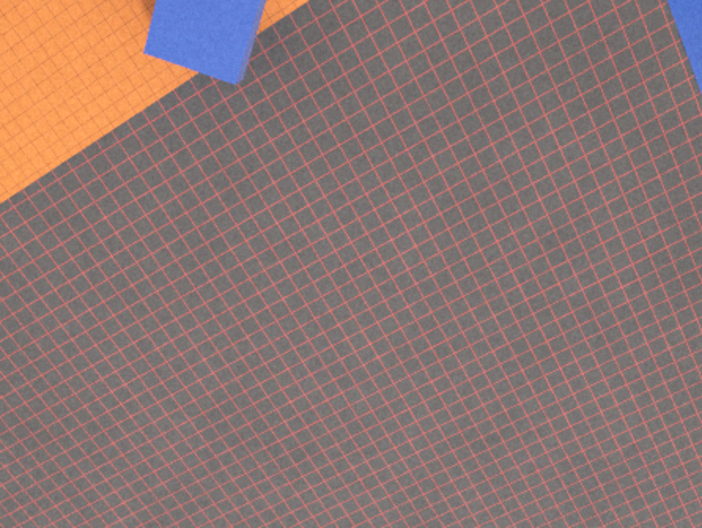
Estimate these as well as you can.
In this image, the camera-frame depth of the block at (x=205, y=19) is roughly 35.0 cm.
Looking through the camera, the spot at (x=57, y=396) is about 46.7 cm away.
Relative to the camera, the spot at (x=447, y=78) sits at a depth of 41.8 cm.
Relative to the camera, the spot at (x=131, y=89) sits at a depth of 40.6 cm.
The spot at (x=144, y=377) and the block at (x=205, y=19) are 24.6 cm apart.
